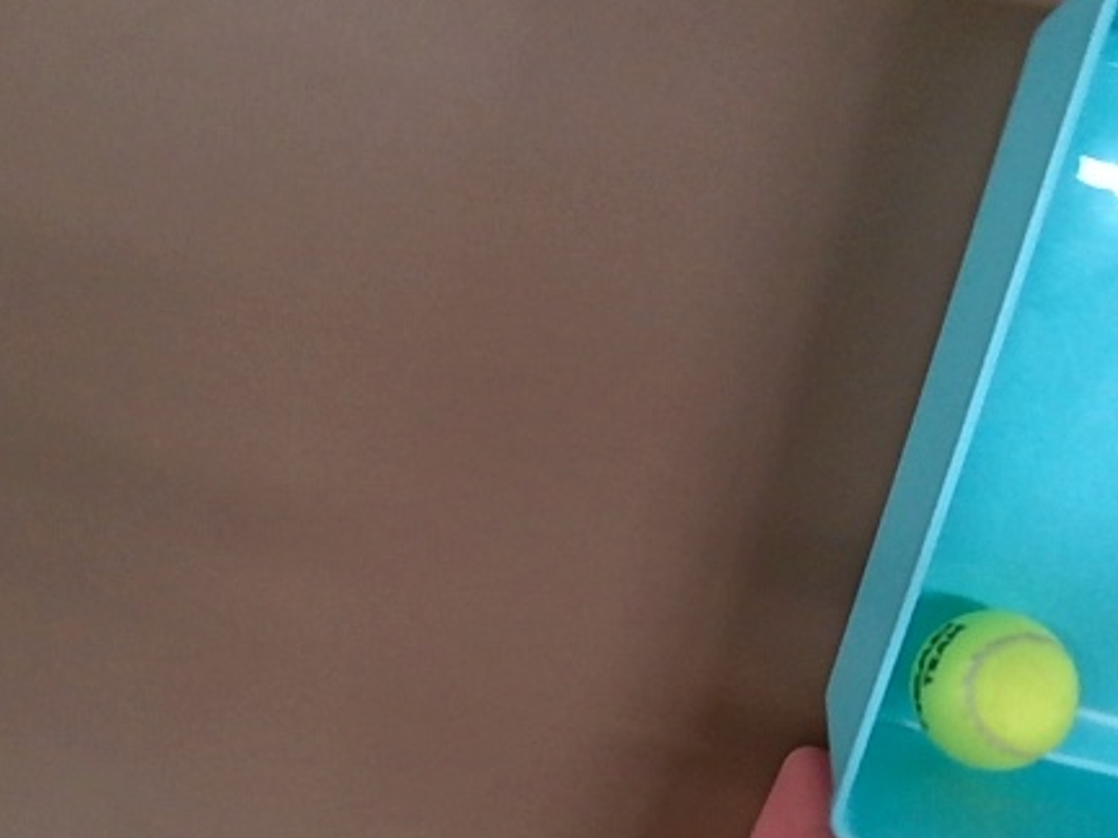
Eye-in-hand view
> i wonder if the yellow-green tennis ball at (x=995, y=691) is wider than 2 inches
yes
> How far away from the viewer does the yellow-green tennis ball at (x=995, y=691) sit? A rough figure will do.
Close to 16 inches.
